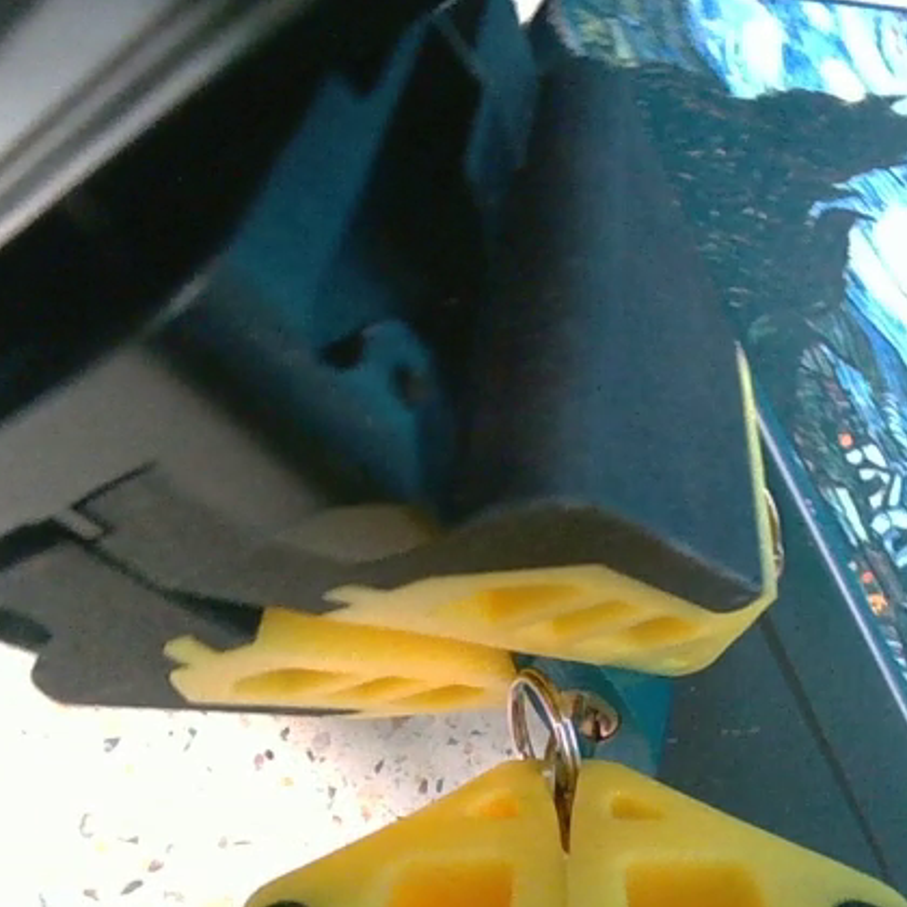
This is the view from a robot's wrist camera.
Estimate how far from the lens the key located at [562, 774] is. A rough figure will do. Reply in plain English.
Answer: Maybe 9 cm.
